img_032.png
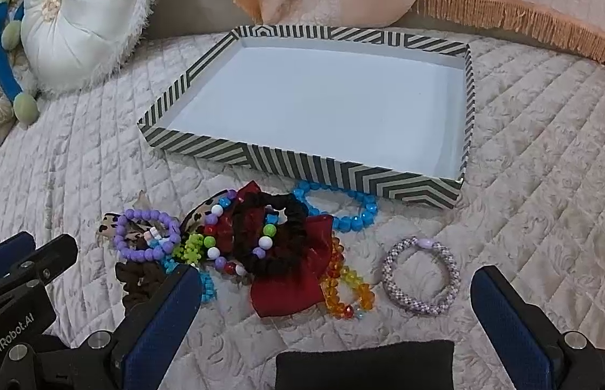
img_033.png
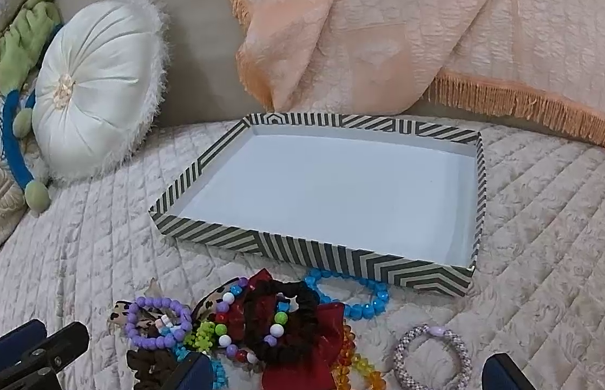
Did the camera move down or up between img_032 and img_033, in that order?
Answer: up
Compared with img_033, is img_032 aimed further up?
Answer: no
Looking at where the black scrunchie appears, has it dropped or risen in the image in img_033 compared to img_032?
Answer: dropped
